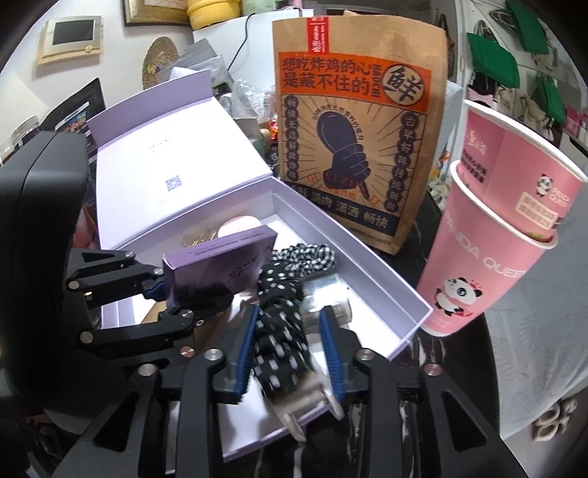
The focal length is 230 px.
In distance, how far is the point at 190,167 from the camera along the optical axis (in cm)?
24.7

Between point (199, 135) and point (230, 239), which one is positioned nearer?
point (230, 239)

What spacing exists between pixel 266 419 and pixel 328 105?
10.48 inches

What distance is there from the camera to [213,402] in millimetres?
57

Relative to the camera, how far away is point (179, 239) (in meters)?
0.239

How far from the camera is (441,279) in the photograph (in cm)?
13.0

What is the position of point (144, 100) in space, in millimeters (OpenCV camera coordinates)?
(-235, -244, 249)

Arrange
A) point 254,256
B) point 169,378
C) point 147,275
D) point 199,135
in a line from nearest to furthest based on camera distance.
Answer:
point 169,378 → point 147,275 → point 254,256 → point 199,135

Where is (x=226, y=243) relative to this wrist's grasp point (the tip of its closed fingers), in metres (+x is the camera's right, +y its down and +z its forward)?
(-0.041, -0.041, 0.012)

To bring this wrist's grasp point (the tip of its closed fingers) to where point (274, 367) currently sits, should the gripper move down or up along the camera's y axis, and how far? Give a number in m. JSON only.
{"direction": "down", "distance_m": 0.017}

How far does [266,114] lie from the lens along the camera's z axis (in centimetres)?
38.5

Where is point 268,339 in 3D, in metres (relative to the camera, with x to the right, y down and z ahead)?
(-0.010, 0.044, 0.105)

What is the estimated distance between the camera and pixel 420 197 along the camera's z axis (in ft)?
0.595

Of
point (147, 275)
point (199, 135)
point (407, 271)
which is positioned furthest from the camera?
point (199, 135)

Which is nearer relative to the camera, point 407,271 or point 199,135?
point 407,271

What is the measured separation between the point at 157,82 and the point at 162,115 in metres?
0.323

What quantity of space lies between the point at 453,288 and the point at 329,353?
0.320 feet

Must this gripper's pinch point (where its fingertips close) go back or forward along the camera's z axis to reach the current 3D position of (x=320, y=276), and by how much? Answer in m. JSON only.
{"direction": "forward", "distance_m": 0.057}

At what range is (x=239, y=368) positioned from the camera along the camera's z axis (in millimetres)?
73

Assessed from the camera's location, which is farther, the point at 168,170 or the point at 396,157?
the point at 168,170

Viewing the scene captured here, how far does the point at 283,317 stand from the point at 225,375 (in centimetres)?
5.3

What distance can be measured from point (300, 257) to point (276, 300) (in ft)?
0.270

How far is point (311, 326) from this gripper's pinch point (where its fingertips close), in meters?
0.039

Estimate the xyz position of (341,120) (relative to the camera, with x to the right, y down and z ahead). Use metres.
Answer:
(0.047, -0.118, 0.176)

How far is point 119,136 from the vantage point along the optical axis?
259mm

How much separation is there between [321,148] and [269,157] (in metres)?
0.253

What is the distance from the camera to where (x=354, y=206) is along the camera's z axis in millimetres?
227
